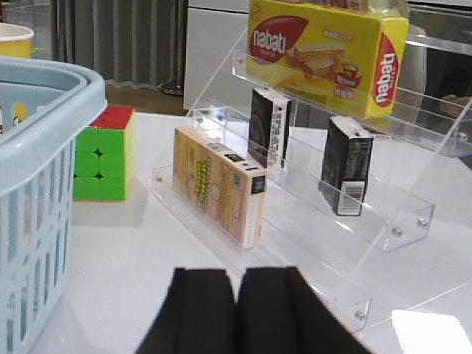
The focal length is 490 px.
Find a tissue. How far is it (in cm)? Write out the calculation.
Position in the image: (347, 164)
Edges: (339, 215), (352, 120)
Apparent size = sqrt((352 - 339)^2 + (215 - 120)^2) = 96 px
Real size: about 8.2 cm
Depth = focal length * real size / apparent size = 490 * 8.2 / 96 = 41.9 cm
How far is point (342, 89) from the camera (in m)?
0.47
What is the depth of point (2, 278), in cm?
27.2
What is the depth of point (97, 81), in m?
0.35
